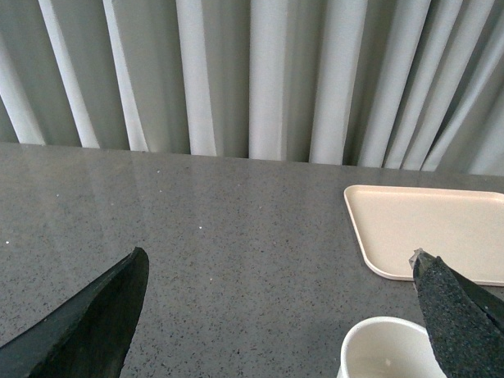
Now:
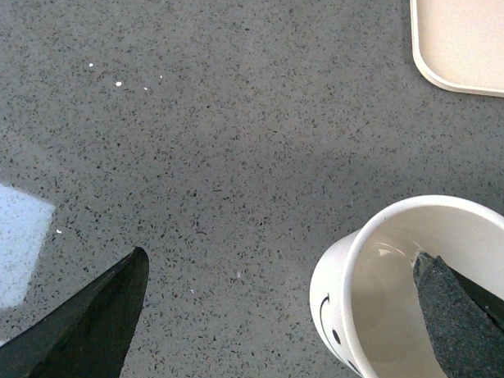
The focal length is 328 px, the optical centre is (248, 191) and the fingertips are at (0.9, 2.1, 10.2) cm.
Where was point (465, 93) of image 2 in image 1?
[403, 280]
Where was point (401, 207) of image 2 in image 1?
[366, 324]
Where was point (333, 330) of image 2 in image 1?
out of view
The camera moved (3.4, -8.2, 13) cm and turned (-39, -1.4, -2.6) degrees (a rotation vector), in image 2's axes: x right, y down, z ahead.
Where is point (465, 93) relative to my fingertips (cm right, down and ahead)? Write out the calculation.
In image 1: (403, 280)
Lens distortion: small
Without the rotation = (403, 280) rotated by (39, 1.4, 2.6) degrees = (422, 54)
Shift in x = 422 - 465 = -43 px
Pixels from centre = 422 - 248 = 174 px
Depth = (focal length * move right - pixels from centre * move ahead) / shift = (328 * 3.4 - 174 * 13) / (-43) = (1115.2 - 2262) / (-43) = -1146.8 / (-43) = 26.7 cm
Right of the camera ~ 17.8 cm
Down from the camera ~ -8.1 cm
Offset = (right, down, depth) - fingertips = (17.8, -8.1, 26.7) - (0.9, 2.1, 10.2) = (16.9, -10.2, 16.5) cm
Is that point where the fingertips would close? no
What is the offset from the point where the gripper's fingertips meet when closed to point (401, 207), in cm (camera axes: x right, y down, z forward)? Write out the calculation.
In image 1: (366, 324)
Lens distortion: small
Without the rotation = (366, 324) rotated by (39, 1.4, 2.6) degrees = (370, 97)
Shift in y = 97 - 207 = -110 px
Pixels from centre = 97 - 191 = -94 px
Depth = (focal length * move down - pixels from centre * move ahead) / shift = (328 * (-8.2) - (-94) * 13) / (-110) = (-2689.6 - (-1222)) / (-110) = -1467.6 / (-110) = 13.3 cm
Right of the camera = (x - centre x) * depth / focal length = (401 - 248) * 13.3 / 328 = 6.2 cm
Down from the camera = (y - centre y) * depth / focal length = (207 - 191) * 13.3 / 328 = 0.6 cm
Offset = (right, down, depth) - fingertips = (6.2, 0.6, 13.3) - (0.9, 2.1, 10.2) = (5.3, -1.5, 3.1) cm
Is that point where the fingertips would close? no
